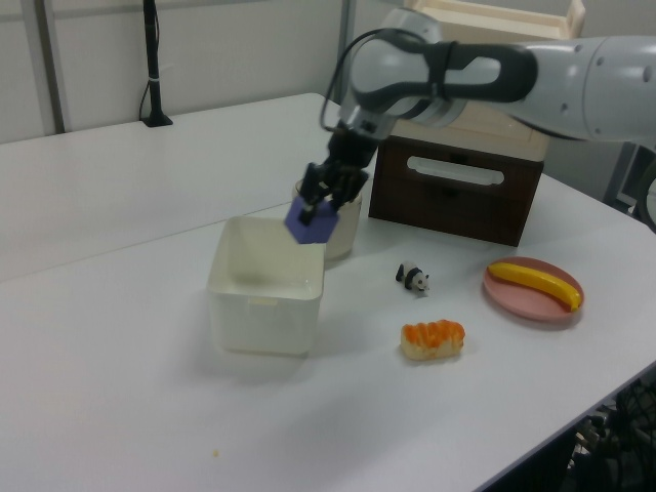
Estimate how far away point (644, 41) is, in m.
0.62
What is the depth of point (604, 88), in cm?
63.0
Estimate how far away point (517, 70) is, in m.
0.67
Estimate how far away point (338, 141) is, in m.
0.96
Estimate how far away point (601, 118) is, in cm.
64.5
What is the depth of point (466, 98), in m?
0.72
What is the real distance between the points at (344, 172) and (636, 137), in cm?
45.5
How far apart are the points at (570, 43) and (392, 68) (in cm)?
20.5
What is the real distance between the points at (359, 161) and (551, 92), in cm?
35.3
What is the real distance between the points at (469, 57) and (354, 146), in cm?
27.9
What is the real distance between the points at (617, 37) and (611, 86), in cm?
6.6
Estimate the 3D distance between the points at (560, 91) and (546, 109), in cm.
2.3
